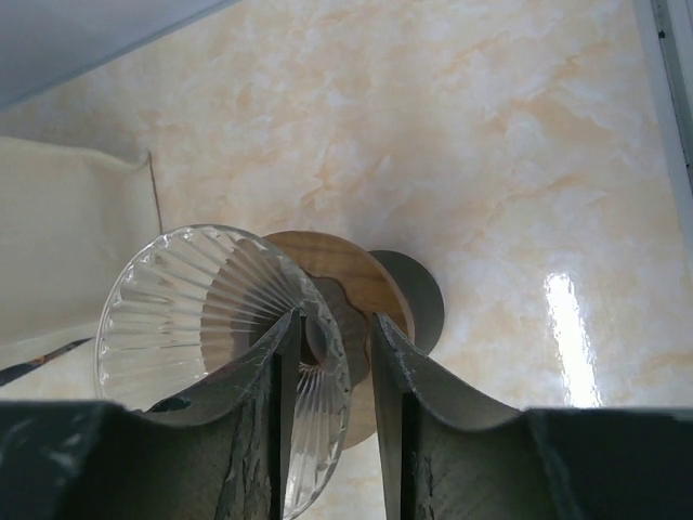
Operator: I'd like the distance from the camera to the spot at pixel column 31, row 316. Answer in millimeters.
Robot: 279
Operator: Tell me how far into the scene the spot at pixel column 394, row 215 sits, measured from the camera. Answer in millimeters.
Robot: 314
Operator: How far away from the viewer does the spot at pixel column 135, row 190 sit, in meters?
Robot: 0.369
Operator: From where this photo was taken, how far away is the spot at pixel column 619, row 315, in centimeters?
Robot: 27.1
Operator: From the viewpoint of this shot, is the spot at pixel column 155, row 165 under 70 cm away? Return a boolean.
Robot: true
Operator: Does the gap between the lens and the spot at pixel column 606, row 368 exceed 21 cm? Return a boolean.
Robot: true
